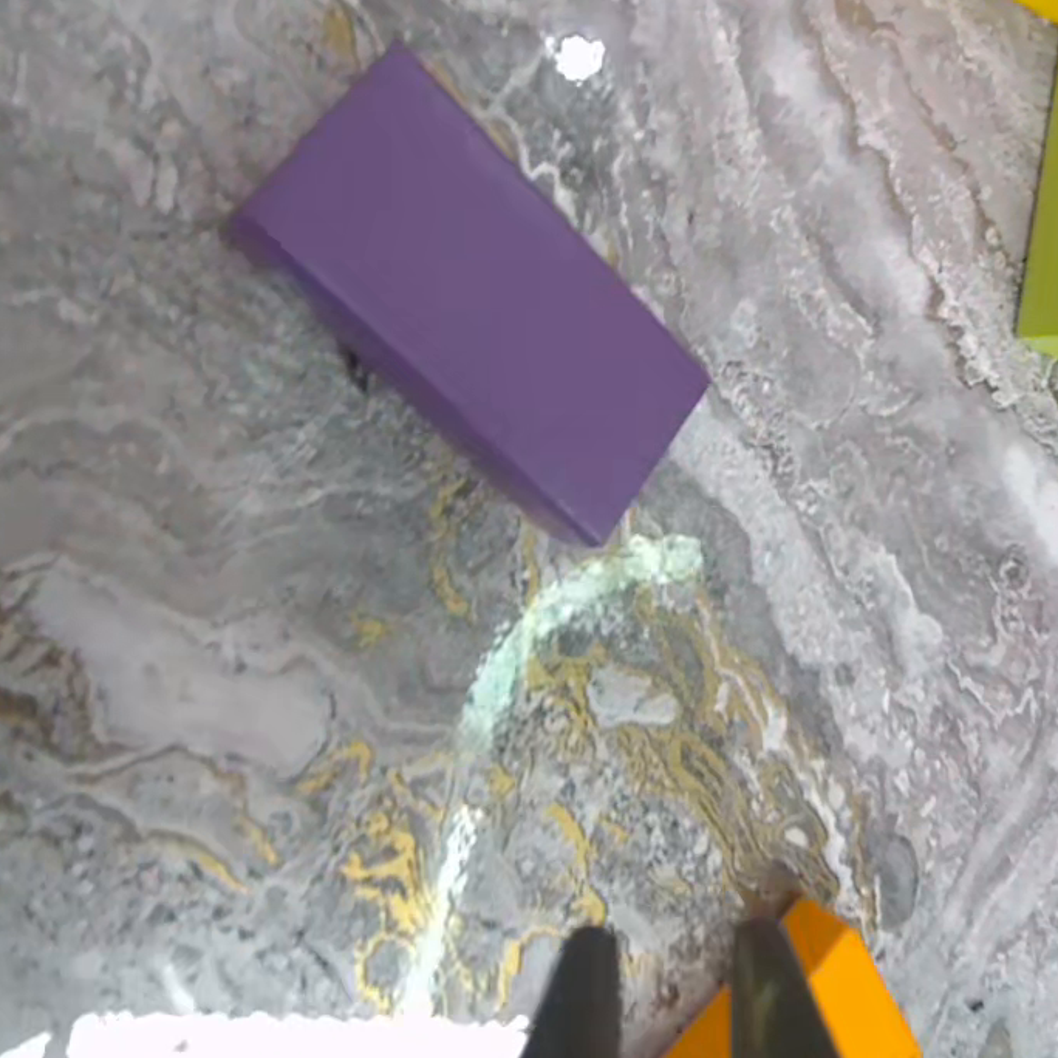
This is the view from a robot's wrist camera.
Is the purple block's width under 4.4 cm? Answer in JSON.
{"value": true}
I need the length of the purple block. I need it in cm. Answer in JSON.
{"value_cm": 5.9}
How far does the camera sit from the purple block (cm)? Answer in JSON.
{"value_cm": 12.9}
